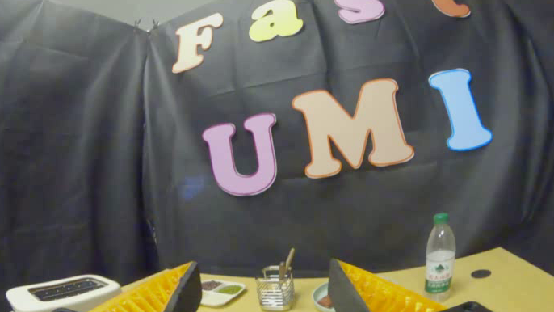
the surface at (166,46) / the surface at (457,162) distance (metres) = 1.455
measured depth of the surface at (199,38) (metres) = 1.168
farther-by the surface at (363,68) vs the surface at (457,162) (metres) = 0.158
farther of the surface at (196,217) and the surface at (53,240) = surface at (196,217)
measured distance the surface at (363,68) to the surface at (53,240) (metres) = 1.304
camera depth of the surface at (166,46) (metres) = 1.225
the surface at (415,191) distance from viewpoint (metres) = 0.764
